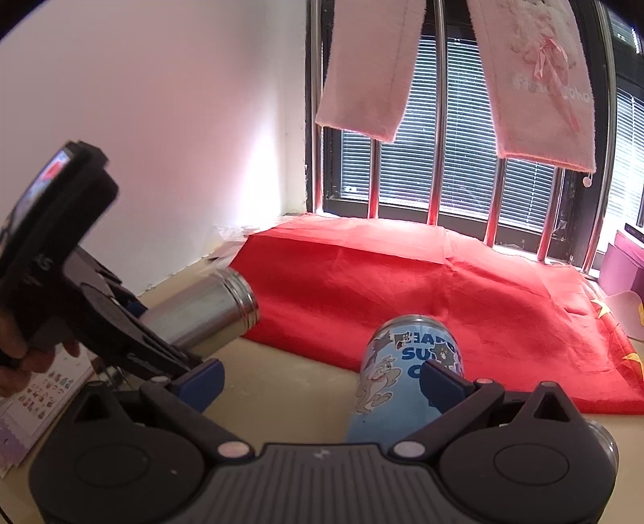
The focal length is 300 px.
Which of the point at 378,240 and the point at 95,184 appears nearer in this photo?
the point at 95,184

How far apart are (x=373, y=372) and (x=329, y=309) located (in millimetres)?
179

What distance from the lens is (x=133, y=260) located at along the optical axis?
393mm

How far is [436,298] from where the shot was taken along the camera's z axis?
0.361 metres

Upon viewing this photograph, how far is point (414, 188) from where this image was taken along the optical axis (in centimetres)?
60.8

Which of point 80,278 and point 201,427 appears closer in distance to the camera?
point 201,427

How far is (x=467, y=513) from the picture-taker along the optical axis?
0.116 feet

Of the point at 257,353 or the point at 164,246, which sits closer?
the point at 257,353

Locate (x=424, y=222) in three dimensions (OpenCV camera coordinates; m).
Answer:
(0.223, -0.147, 0.614)

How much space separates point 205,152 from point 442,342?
50.7 cm

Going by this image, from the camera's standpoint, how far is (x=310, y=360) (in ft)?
0.984

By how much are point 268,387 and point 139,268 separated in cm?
30.4

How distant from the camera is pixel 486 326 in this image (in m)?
0.324

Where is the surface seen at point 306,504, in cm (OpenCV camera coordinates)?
(-0.3, 3.6, 4.1)

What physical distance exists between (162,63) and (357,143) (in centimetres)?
48.7

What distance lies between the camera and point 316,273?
1.336 feet

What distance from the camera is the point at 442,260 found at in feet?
1.327

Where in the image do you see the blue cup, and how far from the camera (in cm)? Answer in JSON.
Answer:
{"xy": [402, 375], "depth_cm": 17.1}
